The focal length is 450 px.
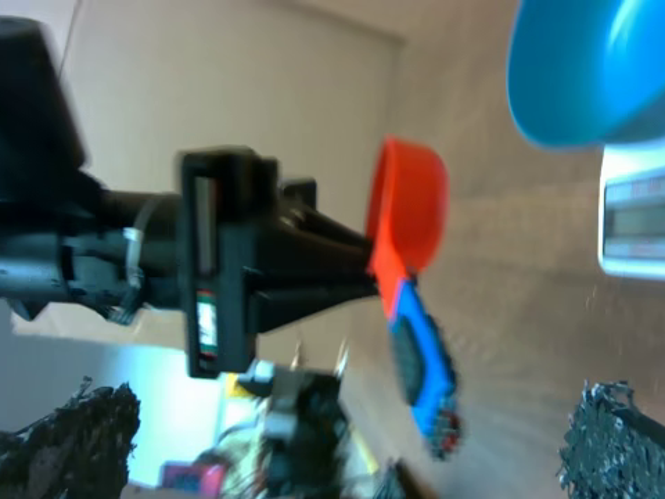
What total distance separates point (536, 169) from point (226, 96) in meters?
0.693

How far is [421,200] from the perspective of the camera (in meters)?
0.172

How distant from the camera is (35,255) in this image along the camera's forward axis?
19.6 centimetres

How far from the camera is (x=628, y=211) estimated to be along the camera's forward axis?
0.280 m

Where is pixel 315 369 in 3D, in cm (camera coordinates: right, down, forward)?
(-3.8, 27.2, 102.7)

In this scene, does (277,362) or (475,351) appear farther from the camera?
(277,362)

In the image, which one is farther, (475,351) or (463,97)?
(463,97)

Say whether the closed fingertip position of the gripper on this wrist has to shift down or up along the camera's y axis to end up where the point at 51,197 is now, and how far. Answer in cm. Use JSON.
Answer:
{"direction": "up", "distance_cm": 5.6}

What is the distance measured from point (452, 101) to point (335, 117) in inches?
14.82

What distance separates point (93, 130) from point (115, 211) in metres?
0.815

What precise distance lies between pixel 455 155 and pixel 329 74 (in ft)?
1.541

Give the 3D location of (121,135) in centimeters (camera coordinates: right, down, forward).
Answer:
(-41.4, -22.5, 90.4)

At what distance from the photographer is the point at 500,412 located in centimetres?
41.1

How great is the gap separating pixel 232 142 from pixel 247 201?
78.2cm

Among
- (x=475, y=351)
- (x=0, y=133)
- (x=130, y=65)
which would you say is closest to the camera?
(x=0, y=133)

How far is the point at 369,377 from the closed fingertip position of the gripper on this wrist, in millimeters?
736

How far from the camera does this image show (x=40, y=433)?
0.236 feet

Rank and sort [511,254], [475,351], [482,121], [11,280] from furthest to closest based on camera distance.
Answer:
[482,121]
[475,351]
[511,254]
[11,280]

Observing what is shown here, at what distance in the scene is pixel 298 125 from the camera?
962 millimetres

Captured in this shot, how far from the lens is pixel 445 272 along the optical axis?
0.575 meters

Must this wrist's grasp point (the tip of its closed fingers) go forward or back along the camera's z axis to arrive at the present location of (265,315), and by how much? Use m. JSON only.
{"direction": "forward", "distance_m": 0.095}

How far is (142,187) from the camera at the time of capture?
92.1 cm

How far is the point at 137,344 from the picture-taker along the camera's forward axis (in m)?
0.934

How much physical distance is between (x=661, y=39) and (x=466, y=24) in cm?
44.1

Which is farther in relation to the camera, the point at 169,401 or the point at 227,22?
the point at 169,401

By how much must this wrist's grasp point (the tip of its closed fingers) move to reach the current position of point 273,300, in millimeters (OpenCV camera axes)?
(-29, -13, 93)

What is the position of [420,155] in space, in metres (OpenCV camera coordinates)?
(0.035, -0.037, 0.178)
